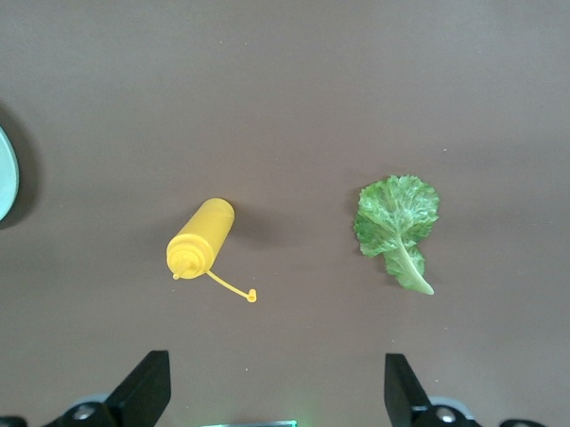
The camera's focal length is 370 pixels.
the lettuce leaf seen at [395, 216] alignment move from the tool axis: 134 millimetres right and 37 millimetres up
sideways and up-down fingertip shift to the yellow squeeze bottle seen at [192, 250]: 97 millimetres left and 15 millimetres up
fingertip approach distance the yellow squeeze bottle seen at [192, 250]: 195 millimetres
